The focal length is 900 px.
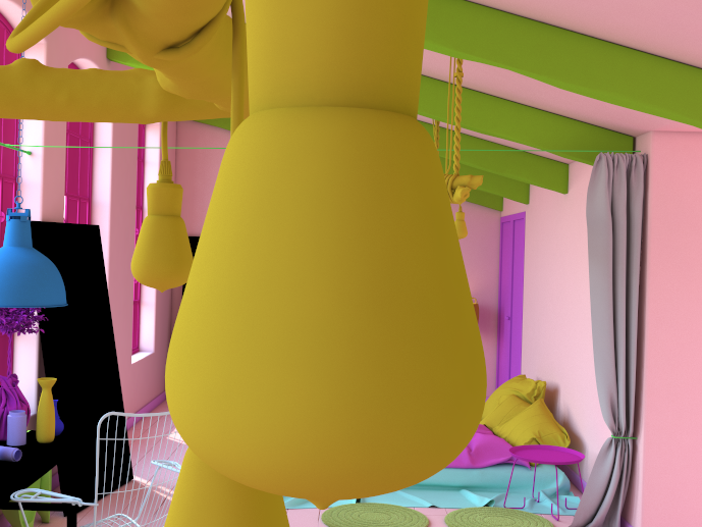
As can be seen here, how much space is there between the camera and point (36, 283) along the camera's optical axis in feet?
15.0

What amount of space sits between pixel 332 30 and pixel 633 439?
22.3 ft

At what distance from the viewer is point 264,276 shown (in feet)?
0.82

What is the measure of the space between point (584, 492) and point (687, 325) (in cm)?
142

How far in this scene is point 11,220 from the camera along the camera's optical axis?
15.4 ft

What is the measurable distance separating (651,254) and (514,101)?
148 cm

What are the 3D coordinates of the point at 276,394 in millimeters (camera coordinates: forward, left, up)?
(241, 20, -35)

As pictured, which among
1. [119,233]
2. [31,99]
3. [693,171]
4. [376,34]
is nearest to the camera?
[376,34]

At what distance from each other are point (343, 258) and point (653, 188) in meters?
6.52

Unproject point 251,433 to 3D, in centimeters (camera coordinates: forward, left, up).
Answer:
(24, 3, -5)

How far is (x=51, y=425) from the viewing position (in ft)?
17.8

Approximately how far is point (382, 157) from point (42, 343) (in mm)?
6873

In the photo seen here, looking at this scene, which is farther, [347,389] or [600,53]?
[600,53]

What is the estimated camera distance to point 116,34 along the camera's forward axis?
672mm

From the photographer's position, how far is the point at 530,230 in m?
10.4

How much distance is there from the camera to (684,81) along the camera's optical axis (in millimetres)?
4689

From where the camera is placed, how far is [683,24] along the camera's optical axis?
13.6ft

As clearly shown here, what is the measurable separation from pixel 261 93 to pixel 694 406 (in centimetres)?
668

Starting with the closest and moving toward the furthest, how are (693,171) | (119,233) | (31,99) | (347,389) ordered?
(347,389)
(31,99)
(693,171)
(119,233)

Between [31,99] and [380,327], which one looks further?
[31,99]

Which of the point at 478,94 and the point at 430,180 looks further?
the point at 478,94

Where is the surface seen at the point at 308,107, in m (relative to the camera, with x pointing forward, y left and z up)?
(0.26, 0.01, 0.05)

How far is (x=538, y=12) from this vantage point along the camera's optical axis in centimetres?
456
